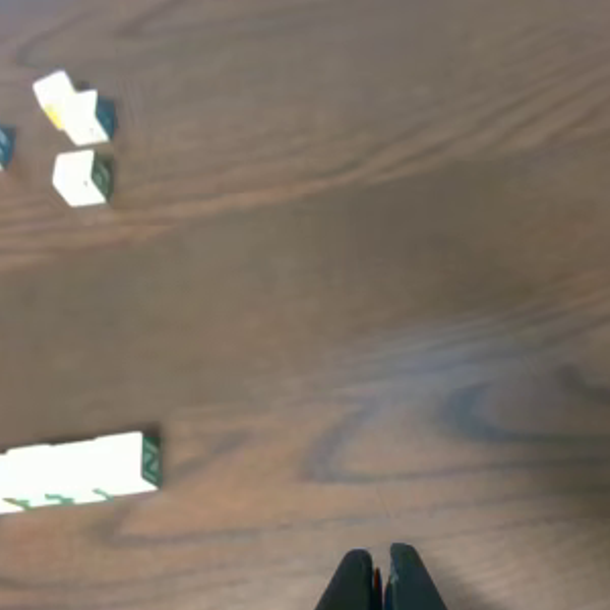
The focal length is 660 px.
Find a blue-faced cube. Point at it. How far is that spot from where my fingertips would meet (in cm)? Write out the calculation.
Where the fingertips would meet: pixel (366, 603), depth ≈ 9.5 cm
Blue-faced cube: pixel (86, 110), depth ≈ 53.3 cm
Forward = object depth - fingertip depth = 53.3 - 9.5 = 43.8 cm
Right of the fingertips ≈ -22.8 cm
Down from the fingertips ≈ -23.8 cm
Distance = sqrt(forward^2 + right^2 + down^2) = sqrt(43.8^2 + (-22.8)^2 + (-23.8)^2) = 54.8 cm
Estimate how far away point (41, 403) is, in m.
0.46
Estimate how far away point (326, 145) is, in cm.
52.5
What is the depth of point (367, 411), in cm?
42.8
